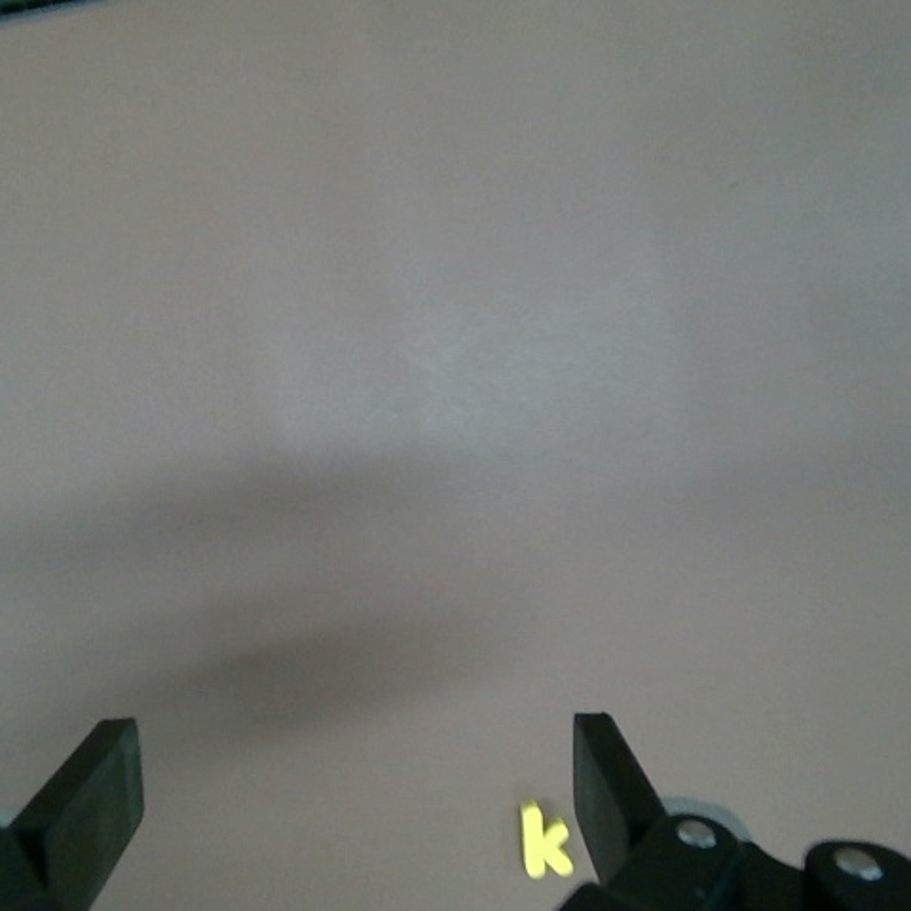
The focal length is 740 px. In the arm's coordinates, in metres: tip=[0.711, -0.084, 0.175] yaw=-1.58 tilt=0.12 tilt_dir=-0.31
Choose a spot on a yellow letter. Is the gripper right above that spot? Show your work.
Yellow letter: at (543, 839)
Spot straight below the gripper: (366, 588)
Offset right in the image ≈ 0.080 m
Offset up in the image ≈ -0.116 m
Image right, in the arm's axes = (cos(yaw), sin(yaw)) = (cos(-1.58), sin(-1.58)) = (-0.009, -1.000)
Image up, in the arm's axes = (-sin(yaw), cos(yaw)) = (1.000, -0.009)
Move = offset right × image right + offset up × image up = 0.080 × (-0.009, -1.000) + (-0.116) × (1.000, -0.009) = (-0.117, -0.079) m
New position = tip + move = (0.711, -0.084) + (-0.117, -0.079) = (0.594, -0.163) m
Length of the move = √((-0.117)² + (-0.079)²) = 0.141 m
Lined up (within 0.02 m)? 0.141 ≥ 0.02, so no
